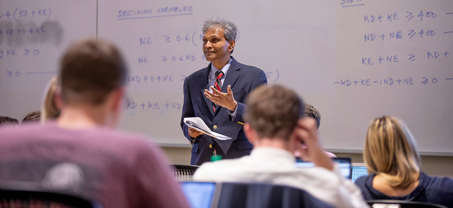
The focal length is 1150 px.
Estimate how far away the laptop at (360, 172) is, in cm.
545.6
